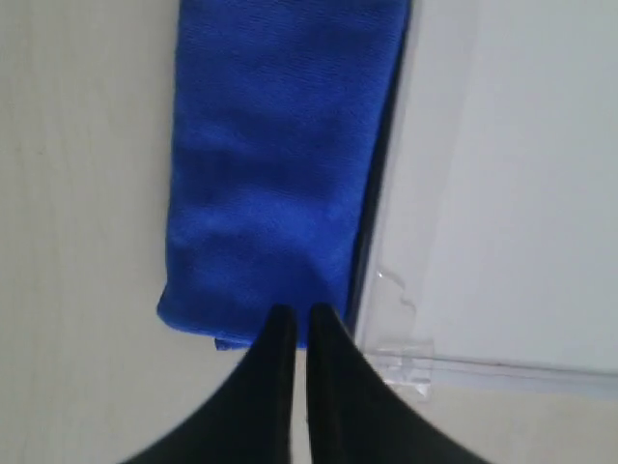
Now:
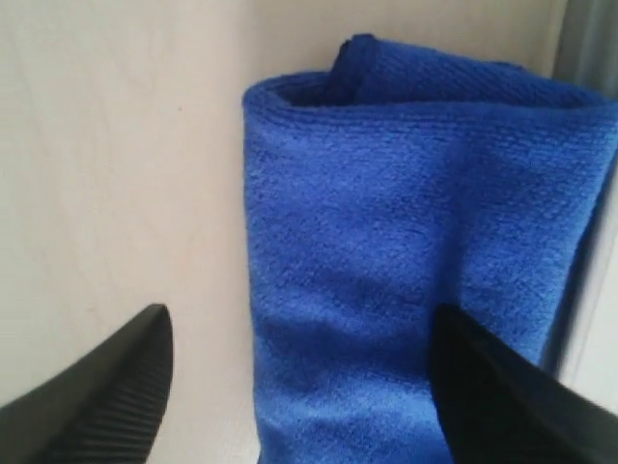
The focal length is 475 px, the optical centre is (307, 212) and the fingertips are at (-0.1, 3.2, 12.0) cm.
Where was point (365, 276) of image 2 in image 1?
[255, 110]
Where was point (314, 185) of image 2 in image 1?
[224, 35]
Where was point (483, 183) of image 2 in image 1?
[329, 40]
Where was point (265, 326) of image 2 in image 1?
[181, 154]
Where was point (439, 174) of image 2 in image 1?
[305, 34]
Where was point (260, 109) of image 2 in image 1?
out of view
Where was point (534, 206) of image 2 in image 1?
[358, 57]
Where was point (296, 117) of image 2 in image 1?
out of view
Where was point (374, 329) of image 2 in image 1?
[259, 153]
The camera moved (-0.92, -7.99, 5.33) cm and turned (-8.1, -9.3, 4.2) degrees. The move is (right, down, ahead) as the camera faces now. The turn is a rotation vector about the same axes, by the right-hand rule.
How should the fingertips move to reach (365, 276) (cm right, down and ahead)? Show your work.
In image 1: (255, 110)
Lens distortion: small
Without the rotation = (255, 110) rotated by (8.1, 9.3, -4.2) degrees = (322, 39)
Shift in y = 39 - 276 = -237 px
Pixels from centre = 39 - 212 = -173 px
Depth = (focal length * move down - pixels from centre * move ahead) / shift = (475 * (-7.99) - (-173) * 5.33) / (-237) = (-3795.25 - (-922.09)) / (-237) = -2873.16 / (-237) = 12.1 cm
Right of the camera = (x - centre x) * depth / focal length = (365 - 307) * 12.1 / 475 = 1.5 cm
Down from the camera = (y - centre y) * depth / focal length = (276 - 212) * 12.1 / 475 = 1.6 cm
From the fingertips = (right, down, depth) - fingertips = (1.5, 1.6, 12.1) - (-0.1, 3.2, 12.0) = (1.6, -1.6, 0.1) cm
Would closing now pinch that exact spot? maybe
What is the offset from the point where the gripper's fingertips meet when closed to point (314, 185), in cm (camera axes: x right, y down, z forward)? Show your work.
In image 1: (224, 35)
Lens distortion: small
Without the rotation = (224, 35) rotated by (8.1, 9.3, -4.2) degrees = (283, -38)
Shift in y = -38 - 185 = -223 px
Pixels from centre = -38 - 212 = -250 px
Depth = (focal length * move down - pixels from centre * move ahead) / shift = (475 * (-7.99) - (-250) * 5.33) / (-223) = (-3795.25 - (-1332.5)) / (-223) = -2462.75 / (-223) = 11.0 cm
Right of the camera = (x - centre x) * depth / focal length = (314 - 307) * 11.0 / 475 = 0.2 cm
Down from the camera = (y - centre y) * depth / focal length = (185 - 212) * 11.0 / 475 = -0.6 cm
From the fingertips = (right, down, depth) - fingertips = (0.2, -0.6, 11.0) - (-0.1, 3.2, 12.0) = (0.3, -3.8, -1.0) cm
Would closing now pinch that exact spot? no
